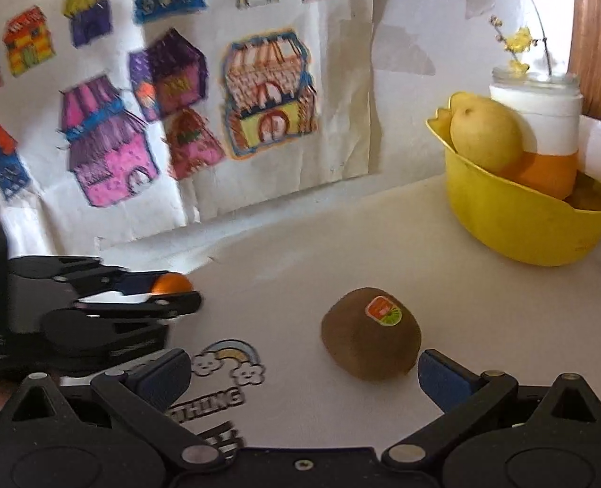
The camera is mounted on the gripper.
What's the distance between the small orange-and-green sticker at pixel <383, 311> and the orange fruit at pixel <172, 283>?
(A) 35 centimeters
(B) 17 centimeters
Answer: (B) 17 centimeters
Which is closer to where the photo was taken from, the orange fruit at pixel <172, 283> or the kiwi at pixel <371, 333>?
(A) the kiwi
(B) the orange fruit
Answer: (A) the kiwi
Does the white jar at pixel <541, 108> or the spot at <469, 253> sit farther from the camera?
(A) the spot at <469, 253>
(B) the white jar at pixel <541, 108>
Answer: (A) the spot at <469, 253>
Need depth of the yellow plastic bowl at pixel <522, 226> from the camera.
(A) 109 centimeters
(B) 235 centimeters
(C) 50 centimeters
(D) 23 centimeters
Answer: (D) 23 centimeters
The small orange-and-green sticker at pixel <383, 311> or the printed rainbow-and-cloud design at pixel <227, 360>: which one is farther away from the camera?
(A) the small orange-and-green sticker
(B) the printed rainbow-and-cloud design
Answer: (B) the printed rainbow-and-cloud design
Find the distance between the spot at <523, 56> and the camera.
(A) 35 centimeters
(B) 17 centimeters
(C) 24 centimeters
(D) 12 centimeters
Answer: (C) 24 centimeters
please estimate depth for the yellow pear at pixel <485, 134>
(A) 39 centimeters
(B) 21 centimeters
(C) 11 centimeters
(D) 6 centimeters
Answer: (B) 21 centimeters
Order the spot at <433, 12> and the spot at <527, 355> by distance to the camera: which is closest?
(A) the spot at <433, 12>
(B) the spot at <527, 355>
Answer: (B) the spot at <527, 355>
